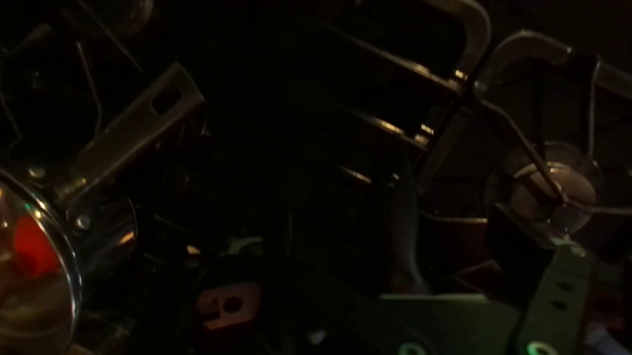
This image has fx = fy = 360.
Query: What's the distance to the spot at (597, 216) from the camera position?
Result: around 0.312 m
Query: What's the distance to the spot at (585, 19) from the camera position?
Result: around 0.274 m
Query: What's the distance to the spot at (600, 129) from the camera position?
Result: around 0.295 m
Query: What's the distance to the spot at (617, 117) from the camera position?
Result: around 0.288 m
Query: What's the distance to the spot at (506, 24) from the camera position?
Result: around 0.284 m
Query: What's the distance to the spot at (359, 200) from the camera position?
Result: around 0.344 m
